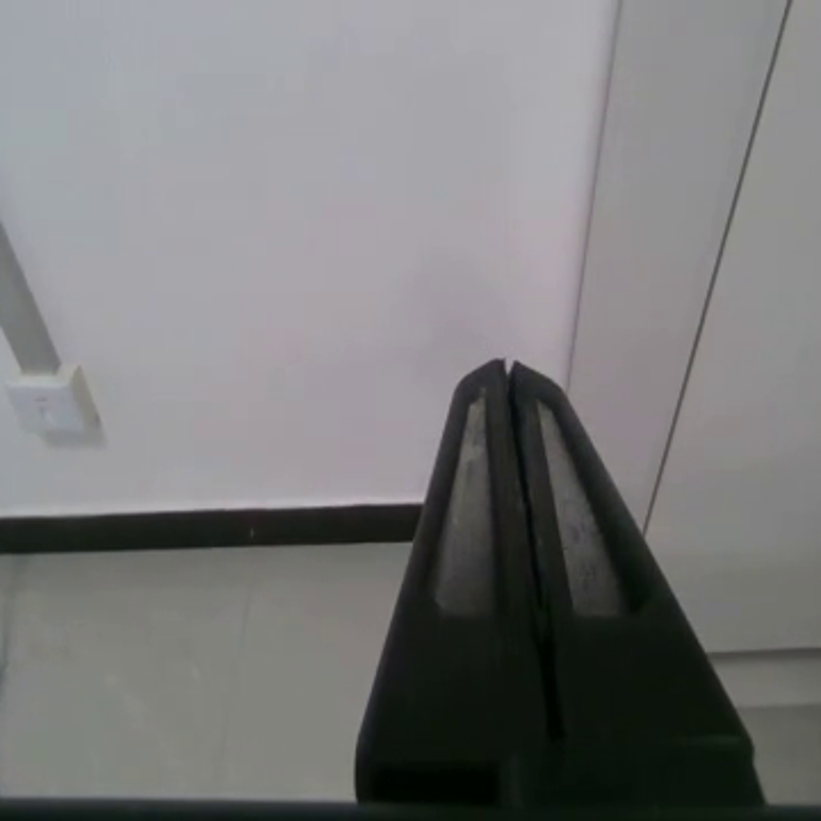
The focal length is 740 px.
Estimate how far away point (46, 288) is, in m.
0.54
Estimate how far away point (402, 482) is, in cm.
68.3
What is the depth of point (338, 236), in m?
0.53
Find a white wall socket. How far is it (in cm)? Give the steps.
Position in the image: (51, 400)
Edges: (16, 411), (90, 395)
Size in the image = √((90 - 16)² + (411 - 395)²) = 76 px
Real size ≈ 5.9 cm
Distance = focal length · real size / size in the image = 740 · 5.9 / 76 = 57.4 cm
